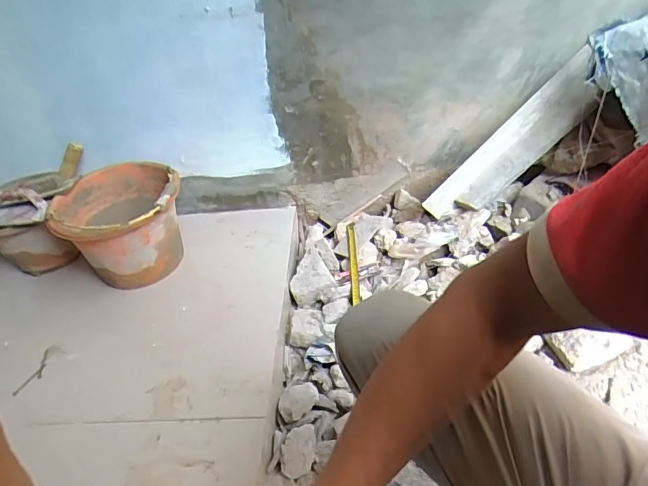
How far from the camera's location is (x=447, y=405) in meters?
0.35

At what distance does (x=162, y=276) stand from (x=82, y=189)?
0.920 feet

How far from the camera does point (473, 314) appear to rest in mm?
336

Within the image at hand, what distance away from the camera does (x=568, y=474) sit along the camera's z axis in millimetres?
382

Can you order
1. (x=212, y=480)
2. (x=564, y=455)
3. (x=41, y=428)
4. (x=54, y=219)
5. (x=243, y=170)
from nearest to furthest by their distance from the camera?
(x=564, y=455) < (x=212, y=480) < (x=41, y=428) < (x=54, y=219) < (x=243, y=170)

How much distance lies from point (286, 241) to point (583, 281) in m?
0.92

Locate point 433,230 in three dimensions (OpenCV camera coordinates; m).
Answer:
(0.252, -0.029, 1.066)

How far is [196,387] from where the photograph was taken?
81.1cm

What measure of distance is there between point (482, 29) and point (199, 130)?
0.67m

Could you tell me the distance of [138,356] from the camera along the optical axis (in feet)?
2.93

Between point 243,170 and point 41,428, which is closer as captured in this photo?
point 41,428

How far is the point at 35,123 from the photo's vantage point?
116.6 cm

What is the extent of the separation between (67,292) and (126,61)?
0.57 meters

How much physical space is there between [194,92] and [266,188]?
0.29 m

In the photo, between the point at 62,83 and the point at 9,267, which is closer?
the point at 62,83

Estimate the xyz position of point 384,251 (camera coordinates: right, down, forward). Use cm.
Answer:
(14.5, 2.1, 111.1)

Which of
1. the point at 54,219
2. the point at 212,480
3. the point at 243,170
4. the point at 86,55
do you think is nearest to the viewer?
the point at 212,480

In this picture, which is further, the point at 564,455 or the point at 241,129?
the point at 241,129

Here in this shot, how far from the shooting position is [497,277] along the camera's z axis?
1.097 ft

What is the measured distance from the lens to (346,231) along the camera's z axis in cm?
120.0

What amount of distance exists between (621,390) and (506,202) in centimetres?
51.5

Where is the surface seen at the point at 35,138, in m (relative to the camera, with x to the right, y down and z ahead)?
(-0.749, -0.271, 1.198)

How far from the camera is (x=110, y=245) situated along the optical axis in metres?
0.92
